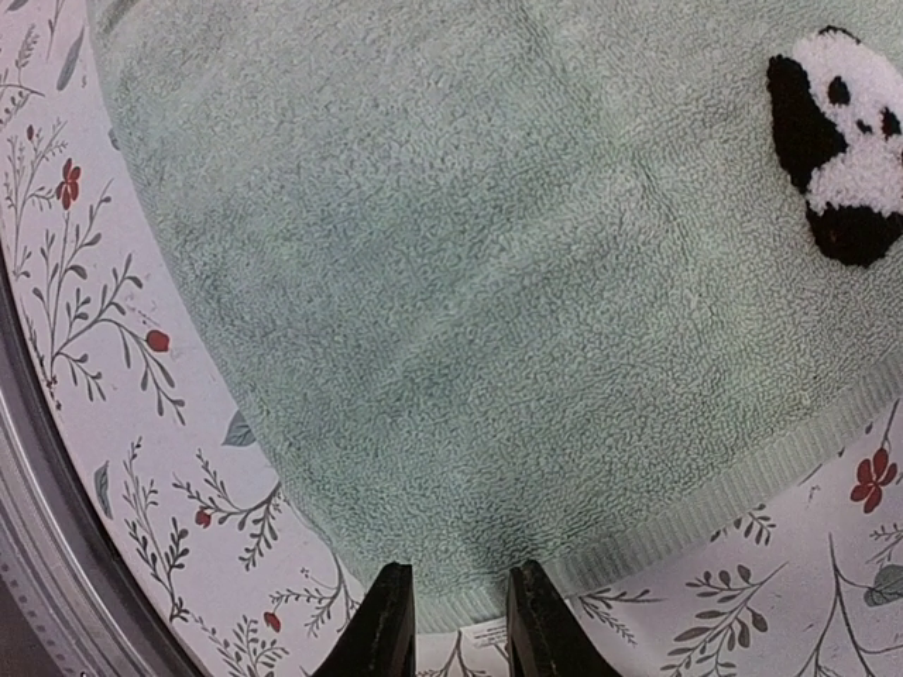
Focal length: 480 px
<question>Measuring sideways from the black-and-white panda motif at <838, 90>, which edge of the frame, left or right, could a ruler reach in the shortest distance?
A: right B: left</question>
<answer>A</answer>
<question>Is the strip of image to the left of the black-and-white panda motif at <838, 90> narrower than the strip to its right?
A: no B: yes</question>
<answer>A</answer>
